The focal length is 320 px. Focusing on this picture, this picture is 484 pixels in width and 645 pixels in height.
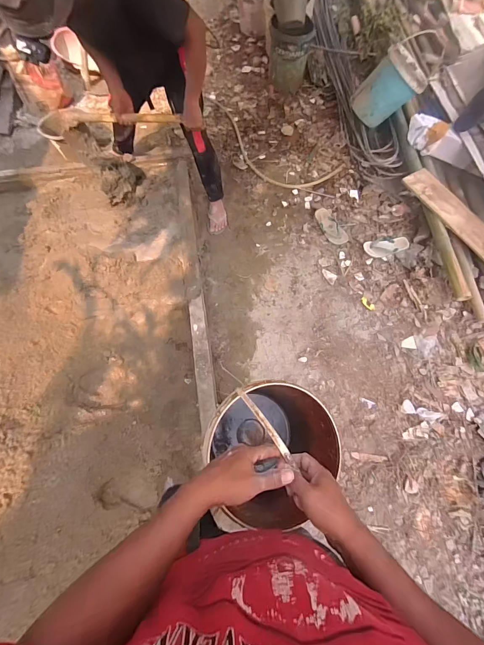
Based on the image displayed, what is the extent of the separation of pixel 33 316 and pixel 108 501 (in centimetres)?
92.9

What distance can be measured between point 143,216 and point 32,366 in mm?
891

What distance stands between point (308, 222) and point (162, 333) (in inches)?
40.41

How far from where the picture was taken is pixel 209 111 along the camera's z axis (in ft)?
6.959

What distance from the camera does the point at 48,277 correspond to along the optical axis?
171.1cm

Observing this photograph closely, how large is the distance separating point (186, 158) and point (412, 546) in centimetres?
217.7

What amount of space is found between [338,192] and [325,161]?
0.805 feet

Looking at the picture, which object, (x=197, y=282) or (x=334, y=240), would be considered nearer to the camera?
(x=197, y=282)

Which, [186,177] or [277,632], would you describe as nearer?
[277,632]

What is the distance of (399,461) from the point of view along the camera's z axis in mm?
1358

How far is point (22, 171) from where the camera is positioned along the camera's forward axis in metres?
1.890

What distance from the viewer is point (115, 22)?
3.642ft

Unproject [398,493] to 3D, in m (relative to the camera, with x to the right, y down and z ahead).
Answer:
(0.644, 0.687, 1.331)

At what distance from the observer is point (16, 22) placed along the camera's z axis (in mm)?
819

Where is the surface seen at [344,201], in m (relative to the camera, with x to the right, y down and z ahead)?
(0.626, -0.742, 1.815)

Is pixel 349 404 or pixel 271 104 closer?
pixel 349 404

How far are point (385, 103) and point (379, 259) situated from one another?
0.972 metres

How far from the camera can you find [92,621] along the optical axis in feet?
1.109

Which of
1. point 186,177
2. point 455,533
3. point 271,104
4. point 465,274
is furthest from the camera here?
point 271,104

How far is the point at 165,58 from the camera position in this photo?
1.282 metres

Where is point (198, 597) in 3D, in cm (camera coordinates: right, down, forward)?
(-4.0, 26.3, 34.2)

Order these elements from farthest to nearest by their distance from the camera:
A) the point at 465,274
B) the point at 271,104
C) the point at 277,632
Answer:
the point at 271,104, the point at 465,274, the point at 277,632

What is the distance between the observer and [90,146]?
156.2 cm
